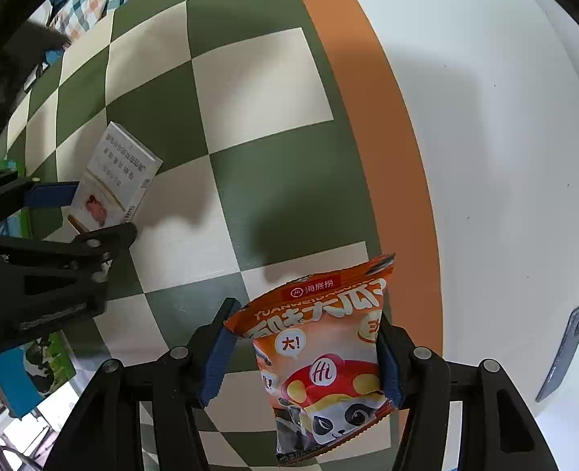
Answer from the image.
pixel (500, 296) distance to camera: 0.17 metres
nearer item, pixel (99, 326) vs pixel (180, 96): pixel (180, 96)
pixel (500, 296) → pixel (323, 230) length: 0.18 metres
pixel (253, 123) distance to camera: 0.16 metres
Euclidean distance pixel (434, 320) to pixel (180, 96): 0.27 metres
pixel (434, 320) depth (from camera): 0.17 metres
